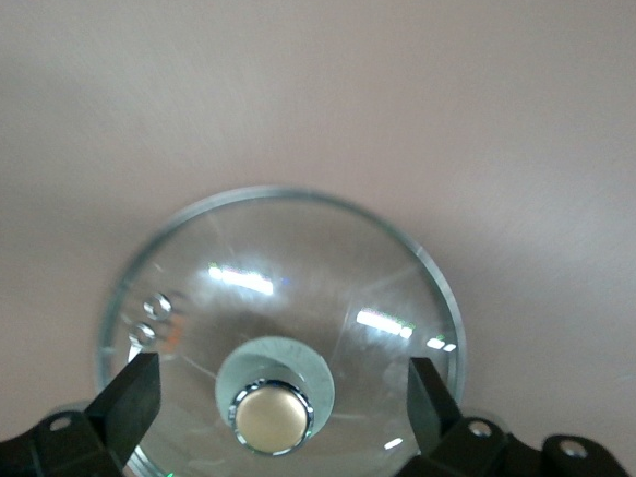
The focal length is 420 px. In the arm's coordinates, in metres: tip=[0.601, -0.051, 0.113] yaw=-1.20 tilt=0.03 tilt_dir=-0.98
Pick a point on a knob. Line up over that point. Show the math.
Knob: at (272, 417)
Where the gripper would land: (290, 301)
Offset right in the picture ≈ -0.010 m
Offset up in the picture ≈ -0.047 m
Picture right, in the arm's axes = (cos(yaw), sin(yaw)) = (cos(-1.20), sin(-1.20)) = (0.362, -0.932)
Picture up, in the arm's axes = (-sin(yaw), cos(yaw)) = (0.932, 0.362)
Move = offset right × picture right + offset up × picture up = -0.010 × (0.362, -0.932) + (-0.047) × (0.932, 0.362) = (-0.047, -0.008) m
Goal = tip + move = (0.601, -0.051) + (-0.047, -0.008) = (0.554, -0.059) m
Distance to move = √((-0.047)² + (-0.008)²) = 0.048 m
Lined up before moving (within 0.02 m)? 0.048 ≥ 0.02, so no
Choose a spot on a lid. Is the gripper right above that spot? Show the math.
Lid: at (286, 270)
Where the gripper would land: (290, 301)
Offset right in the picture ≈ -0.002 m
Offset up in the picture ≈ 0.020 m
Picture right, in the arm's axes = (cos(yaw), sin(yaw)) = (cos(-1.20), sin(-1.20)) = (0.362, -0.932)
Picture up, in the arm's axes = (-sin(yaw), cos(yaw)) = (0.932, 0.362)
Move = offset right × picture right + offset up × picture up = -0.002 × (0.362, -0.932) + 0.020 × (0.932, 0.362) = (0.018, 0.009) m
Goal = tip + move = (0.601, -0.051) + (0.018, 0.009) = (0.619, -0.042) m
Distance to move = √(0.018² + 0.009²) = 0.02012 m
Lined up (within 0.02 m)? 0.02012 ≥ 0.02, so no
